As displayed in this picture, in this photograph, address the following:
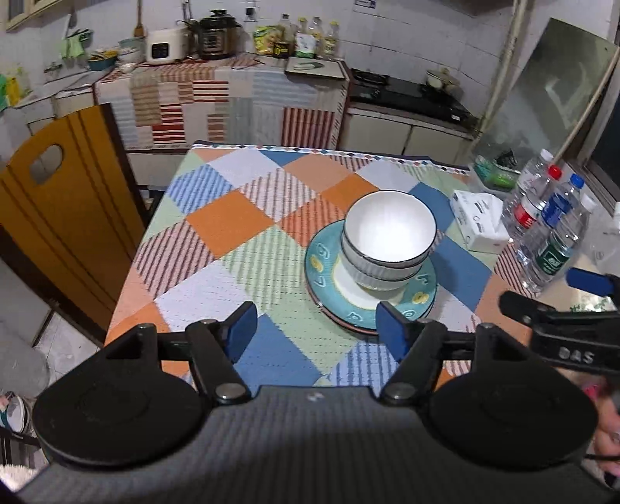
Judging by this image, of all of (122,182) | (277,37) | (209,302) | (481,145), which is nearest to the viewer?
(209,302)

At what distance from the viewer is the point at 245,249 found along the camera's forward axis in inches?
18.14

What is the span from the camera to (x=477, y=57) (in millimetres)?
1278

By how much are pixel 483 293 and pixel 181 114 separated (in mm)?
1455

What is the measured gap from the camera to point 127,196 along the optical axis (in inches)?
23.61

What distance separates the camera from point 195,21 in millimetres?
1158

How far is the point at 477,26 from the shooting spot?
119.8cm

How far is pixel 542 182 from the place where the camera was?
441mm

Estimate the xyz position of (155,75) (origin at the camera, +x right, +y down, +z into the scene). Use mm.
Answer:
(-761, -791, 1086)

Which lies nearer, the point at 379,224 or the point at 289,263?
the point at 379,224

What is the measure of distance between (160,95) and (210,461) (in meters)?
1.543

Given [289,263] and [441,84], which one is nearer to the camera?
[289,263]

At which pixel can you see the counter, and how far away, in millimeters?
(378, 134), 1401 millimeters

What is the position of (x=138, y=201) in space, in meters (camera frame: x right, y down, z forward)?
(-0.447, -0.095, 0.639)

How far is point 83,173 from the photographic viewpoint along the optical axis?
1.491 feet

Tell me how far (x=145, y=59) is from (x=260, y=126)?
0.858 metres

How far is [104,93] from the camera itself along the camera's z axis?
108.5 cm

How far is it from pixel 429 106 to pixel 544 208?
110.3 centimetres
